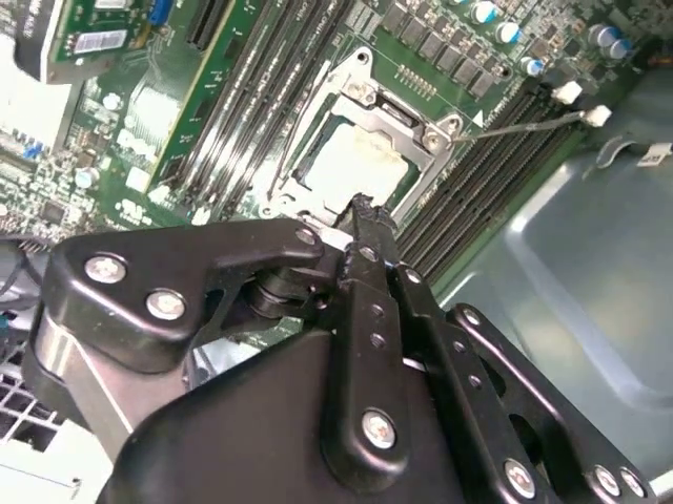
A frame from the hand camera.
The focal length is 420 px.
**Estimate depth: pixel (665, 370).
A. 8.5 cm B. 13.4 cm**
B

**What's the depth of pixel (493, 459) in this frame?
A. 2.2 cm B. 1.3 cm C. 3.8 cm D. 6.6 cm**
D

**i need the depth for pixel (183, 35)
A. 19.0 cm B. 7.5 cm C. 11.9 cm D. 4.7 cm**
A

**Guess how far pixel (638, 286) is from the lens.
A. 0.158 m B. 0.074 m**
A

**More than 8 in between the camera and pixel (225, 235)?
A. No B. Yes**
A

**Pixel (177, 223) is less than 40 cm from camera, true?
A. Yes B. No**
A

